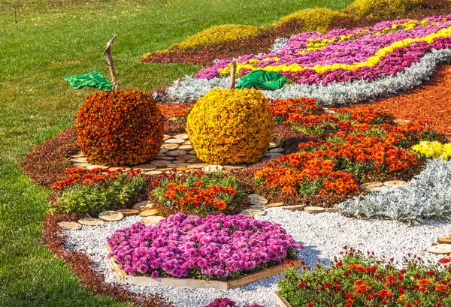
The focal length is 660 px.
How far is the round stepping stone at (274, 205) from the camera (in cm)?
769.9
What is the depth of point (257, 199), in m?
7.910
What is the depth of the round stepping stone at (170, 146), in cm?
1025.0
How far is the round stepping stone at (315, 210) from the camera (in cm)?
747.3
